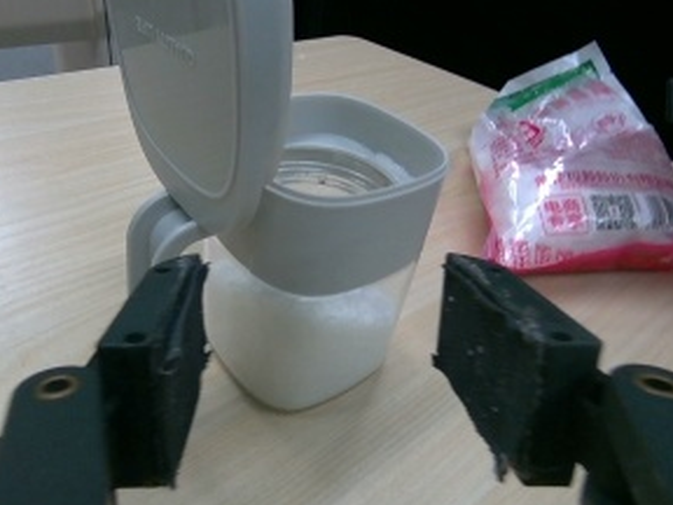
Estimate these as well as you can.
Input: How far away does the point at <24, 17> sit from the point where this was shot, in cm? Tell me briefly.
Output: About 127.7cm from the camera.
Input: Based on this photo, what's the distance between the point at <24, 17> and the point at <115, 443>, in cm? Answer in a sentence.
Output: I'd say 159.9cm.
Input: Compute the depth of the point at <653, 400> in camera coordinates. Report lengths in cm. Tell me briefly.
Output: 6.6cm from the camera.
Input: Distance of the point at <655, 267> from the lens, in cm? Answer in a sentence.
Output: The point at <655, 267> sits about 31.5cm away.
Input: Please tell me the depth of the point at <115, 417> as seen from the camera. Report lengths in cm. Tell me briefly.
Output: 6.9cm from the camera.
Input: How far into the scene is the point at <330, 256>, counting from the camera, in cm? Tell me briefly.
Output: Close to 15.5cm.
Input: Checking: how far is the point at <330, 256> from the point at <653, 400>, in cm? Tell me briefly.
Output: Looks like 9.9cm.
